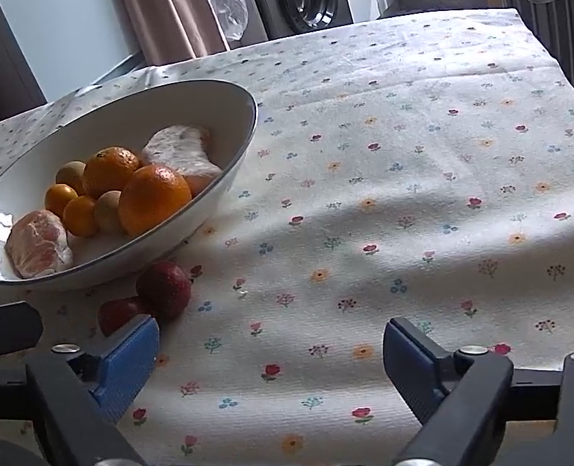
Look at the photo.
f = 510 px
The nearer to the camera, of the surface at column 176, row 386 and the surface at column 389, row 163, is the surface at column 176, row 386.
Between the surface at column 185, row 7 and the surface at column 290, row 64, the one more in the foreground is the surface at column 290, row 64.
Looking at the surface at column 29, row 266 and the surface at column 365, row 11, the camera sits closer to the surface at column 29, row 266.
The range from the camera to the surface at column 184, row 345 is 22.1 cm.
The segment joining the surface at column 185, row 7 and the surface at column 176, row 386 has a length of 126.1 cm.
